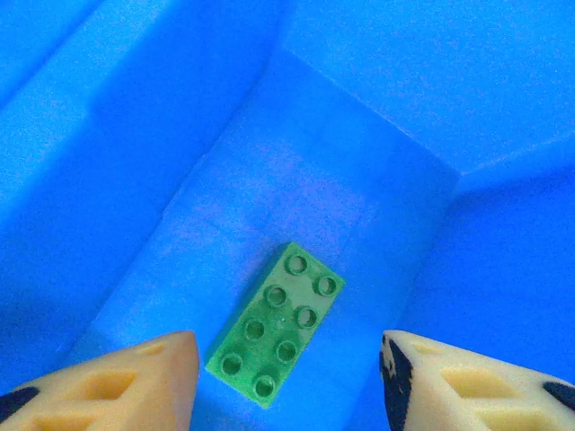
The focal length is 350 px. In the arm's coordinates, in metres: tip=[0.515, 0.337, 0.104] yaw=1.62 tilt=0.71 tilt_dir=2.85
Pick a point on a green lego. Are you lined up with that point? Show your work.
Green lego: at (276, 325)
Where the gripper would land, going straight down: (251, 328)
Error right in the image ≈ 0.010 m
Error up in the image ≈ 0.001 m
Image right, in the arm's axes = (cos(yaw), sin(yaw)) = (cos(1.62), sin(1.62)) = (-0.049, 0.999)
Image up, in the arm's axes = (-sin(yaw), cos(yaw)) = (-0.999, -0.049)
Move = error right × image right + error up × image up = 0.010 × (-0.049, 0.999) + 0.001 × (-0.999, -0.049) = (-0.001, 0.010) m
New position = tip + move = (0.515, 0.337) + (-0.001, 0.010) = (0.514, 0.347) m
Length of the move = √((-0.001)² + 0.010²) = 0.010 m
Lined up (within 0.02 m)? 0.010 < 0.02, so yes
